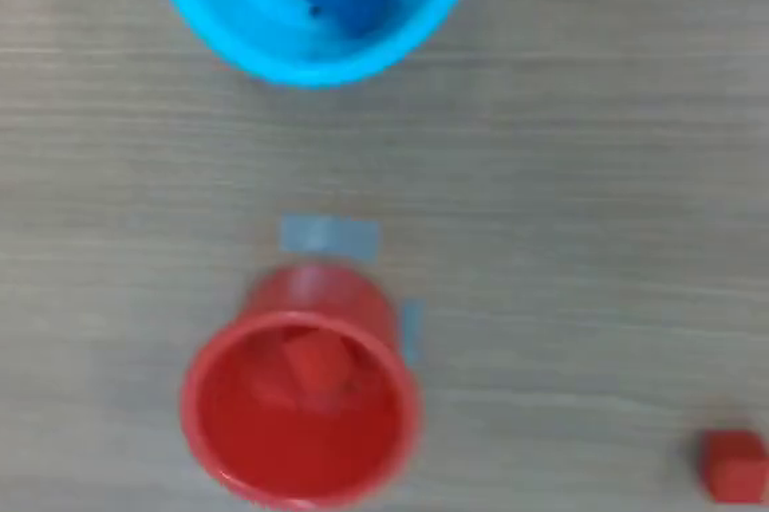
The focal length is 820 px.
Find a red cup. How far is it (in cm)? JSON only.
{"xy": [300, 412], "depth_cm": 39.5}
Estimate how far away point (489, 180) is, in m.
0.349
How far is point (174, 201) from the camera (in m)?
0.363
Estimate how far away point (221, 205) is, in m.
0.363
